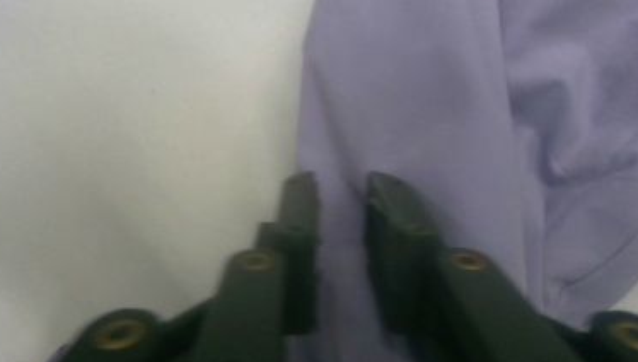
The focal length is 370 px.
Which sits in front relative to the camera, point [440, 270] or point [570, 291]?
point [440, 270]

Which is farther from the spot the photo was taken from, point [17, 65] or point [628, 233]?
point [17, 65]

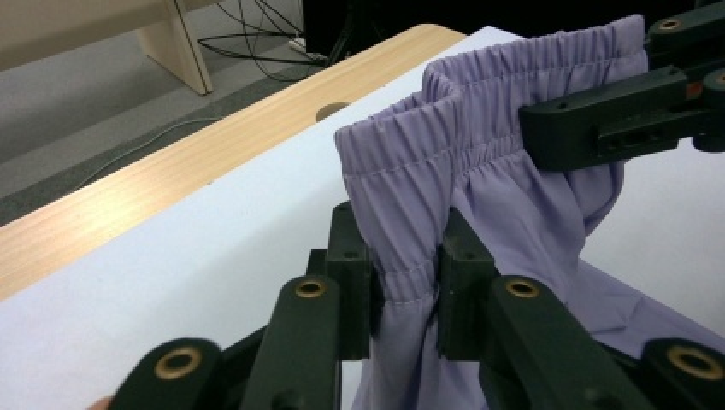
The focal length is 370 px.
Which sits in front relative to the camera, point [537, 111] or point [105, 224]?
point [537, 111]

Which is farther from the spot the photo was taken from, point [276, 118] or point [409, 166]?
point [276, 118]

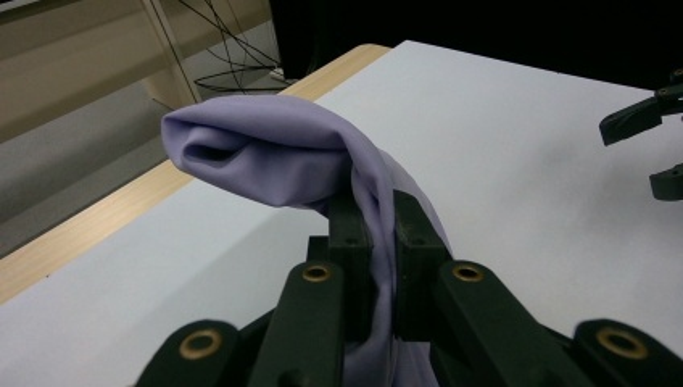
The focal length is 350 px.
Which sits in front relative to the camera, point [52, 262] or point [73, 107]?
point [52, 262]

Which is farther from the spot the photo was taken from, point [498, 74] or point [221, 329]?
point [498, 74]

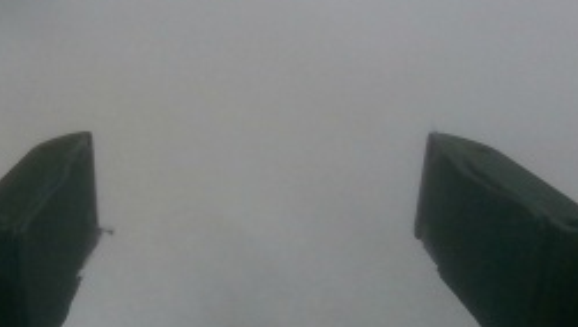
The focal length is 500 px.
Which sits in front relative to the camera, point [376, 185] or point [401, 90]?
point [376, 185]

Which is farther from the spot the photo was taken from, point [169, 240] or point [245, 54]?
point [245, 54]

